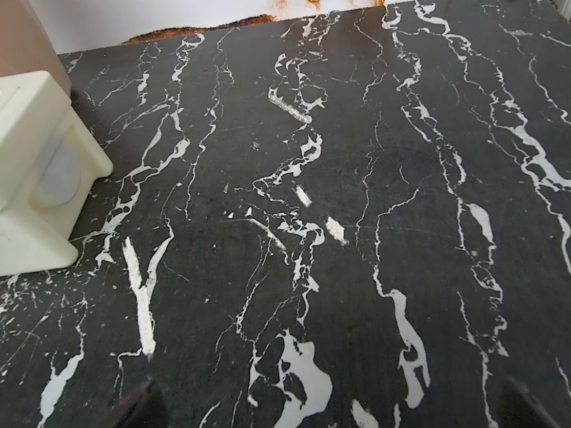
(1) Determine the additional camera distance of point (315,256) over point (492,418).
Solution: The depth offset of point (315,256) relative to point (492,418) is 6.5 cm.
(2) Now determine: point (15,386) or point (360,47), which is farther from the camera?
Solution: Comparing point (360,47) and point (15,386), the more distant object is point (360,47).
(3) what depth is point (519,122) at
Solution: Point (519,122) lies at roughly 22.7 cm from the camera.
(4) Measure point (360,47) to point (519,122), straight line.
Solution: Between point (360,47) and point (519,122), the distance is 16.3 cm.
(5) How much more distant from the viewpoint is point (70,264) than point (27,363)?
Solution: Along the viewing axis, point (70,264) lies beyond point (27,363) by 3.2 cm.
